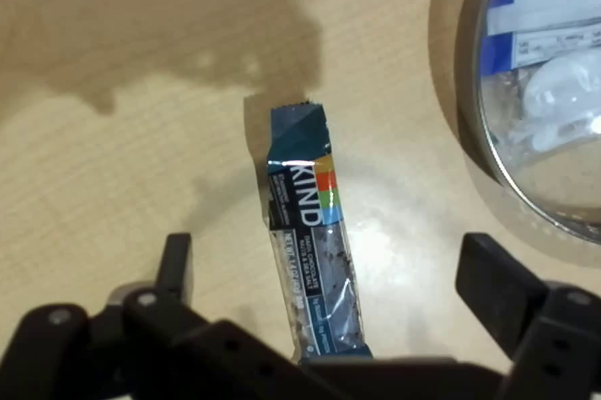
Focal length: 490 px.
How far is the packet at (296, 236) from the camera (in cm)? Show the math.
Real span ≈ 4.0 cm
Opposite edges: (271, 241), (344, 228)
Span in pixels = √((344 − 271)² + (241 − 228)²) = 74 px
Depth = focal length × real span ÷ span in pixels = 490 × 4.0 ÷ 74 = 26.5 cm
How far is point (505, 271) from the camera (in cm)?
13.4
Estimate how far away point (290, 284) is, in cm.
27.2
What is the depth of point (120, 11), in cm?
24.4
